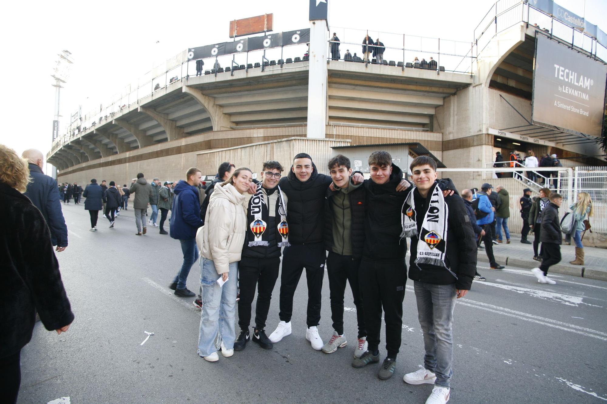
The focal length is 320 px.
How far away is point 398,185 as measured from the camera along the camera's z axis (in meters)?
2.85

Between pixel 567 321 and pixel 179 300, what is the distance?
5.16 meters

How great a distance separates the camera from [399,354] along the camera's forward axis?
317 cm

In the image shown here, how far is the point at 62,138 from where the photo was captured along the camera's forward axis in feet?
152

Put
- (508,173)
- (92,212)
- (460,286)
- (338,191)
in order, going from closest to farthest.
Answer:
(460,286)
(338,191)
(92,212)
(508,173)

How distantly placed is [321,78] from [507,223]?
11.3m

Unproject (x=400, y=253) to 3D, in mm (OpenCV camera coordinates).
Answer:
(868, 459, 2869)

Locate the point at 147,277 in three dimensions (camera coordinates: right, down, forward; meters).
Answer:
(-2.72, 1.31, 5.59)

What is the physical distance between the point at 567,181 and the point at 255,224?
12.8m

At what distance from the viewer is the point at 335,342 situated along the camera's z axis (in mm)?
3240

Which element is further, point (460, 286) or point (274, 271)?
point (274, 271)

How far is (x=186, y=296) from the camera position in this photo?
15.3ft

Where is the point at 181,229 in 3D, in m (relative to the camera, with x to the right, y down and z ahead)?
(-1.76, 0.40, 4.61)

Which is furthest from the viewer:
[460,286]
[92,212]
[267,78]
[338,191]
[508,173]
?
[267,78]

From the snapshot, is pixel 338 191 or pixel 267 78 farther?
pixel 267 78

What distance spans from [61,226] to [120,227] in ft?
28.3

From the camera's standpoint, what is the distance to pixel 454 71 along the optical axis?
18.6 metres

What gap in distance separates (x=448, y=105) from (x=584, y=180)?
10.7 metres

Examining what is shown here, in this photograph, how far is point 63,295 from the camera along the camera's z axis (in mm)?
1912

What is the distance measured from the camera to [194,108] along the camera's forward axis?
75.9 feet

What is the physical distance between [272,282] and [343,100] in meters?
18.4

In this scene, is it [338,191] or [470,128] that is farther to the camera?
[470,128]

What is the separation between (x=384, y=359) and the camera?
10.1 feet
